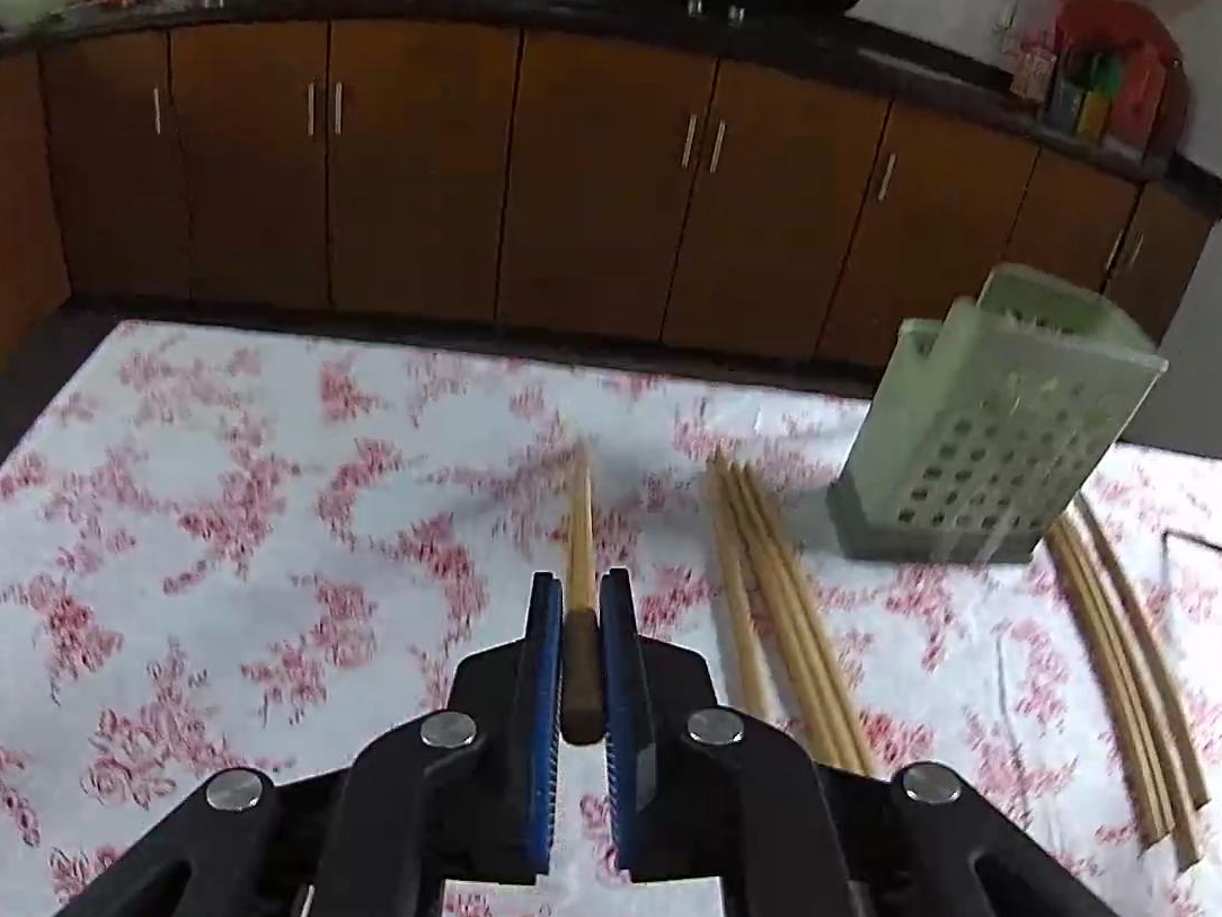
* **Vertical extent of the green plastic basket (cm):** 13.8
